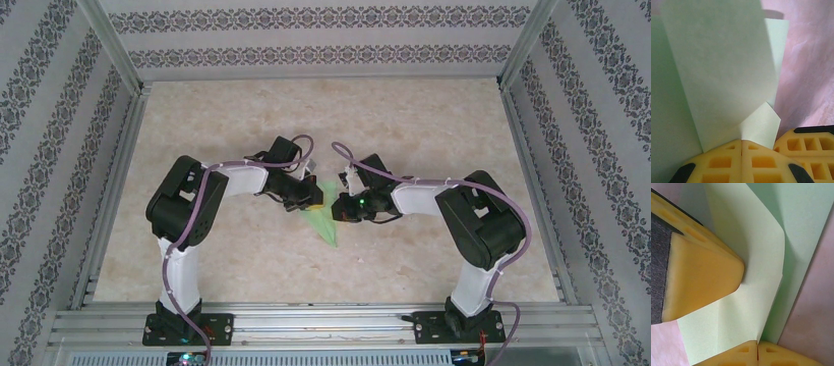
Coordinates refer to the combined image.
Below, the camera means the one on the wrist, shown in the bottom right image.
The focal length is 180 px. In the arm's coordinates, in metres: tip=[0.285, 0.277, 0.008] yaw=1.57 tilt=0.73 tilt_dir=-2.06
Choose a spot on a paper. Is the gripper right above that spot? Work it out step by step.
Paper: at (747, 238)
Going straight down, the gripper lands at: (758, 349)
Gap right in the image: about -0.006 m
Gap up in the image: about 0.057 m
Image right, in the arm's axes = (cos(yaw), sin(yaw)) = (cos(1.57), sin(1.57)) = (0.001, 1.000)
Image up, in the arm's axes = (-sin(yaw), cos(yaw)) = (-1.000, 0.001)
Move = gap right * image right + gap up * image up = -0.006 * (0.001, 1.000) + 0.057 * (-1.000, 0.001) = (-0.057, -0.006) m
Goal = tip + move = (0.285, 0.277) + (-0.057, -0.006) = (0.228, 0.271) m
Distance to move = sqrt((-0.057)^2 + (-0.006)^2) = 0.057 m
Lined up (within 0.02 m)? 0.057 >= 0.02, so no
